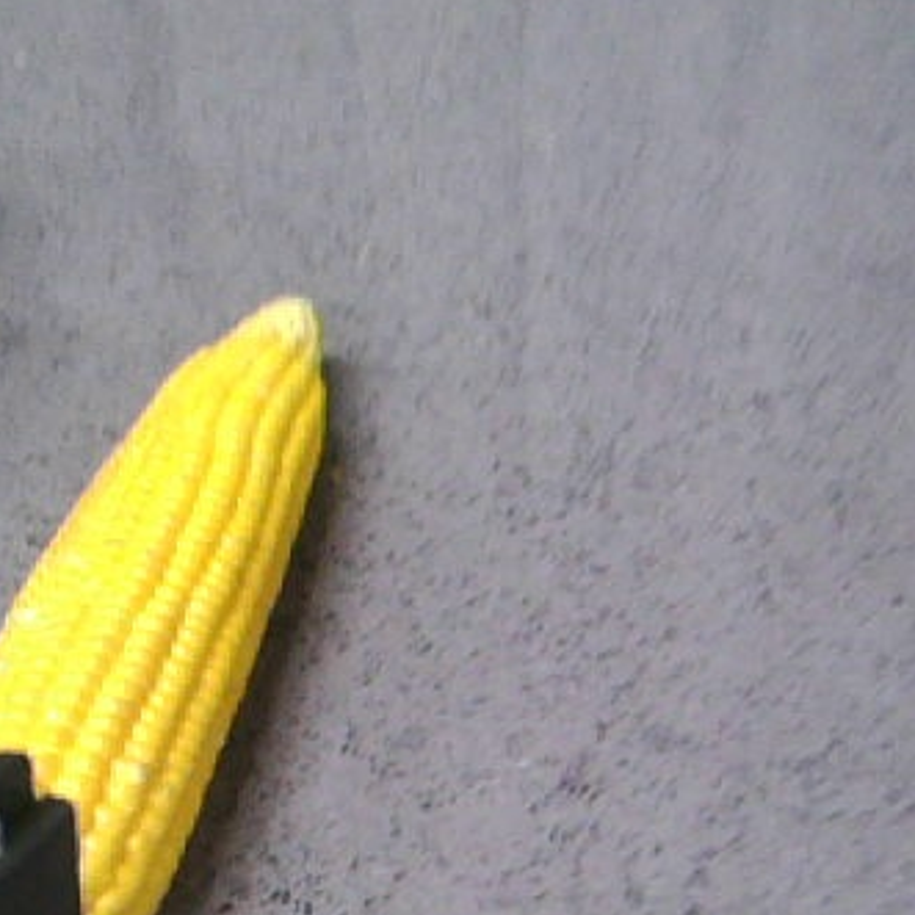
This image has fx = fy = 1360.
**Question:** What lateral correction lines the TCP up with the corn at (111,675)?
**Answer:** 7.1 cm left

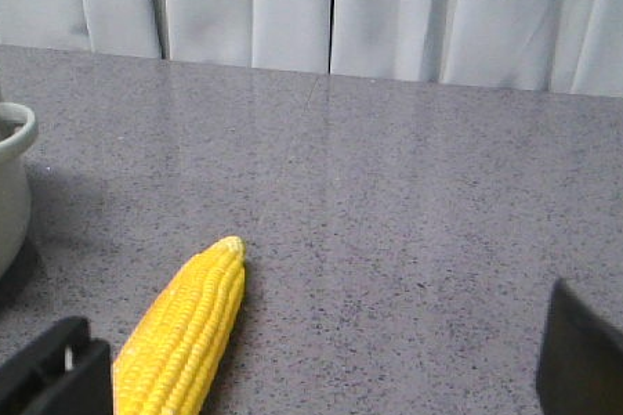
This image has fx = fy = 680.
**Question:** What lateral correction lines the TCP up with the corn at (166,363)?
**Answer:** 7.4 cm left

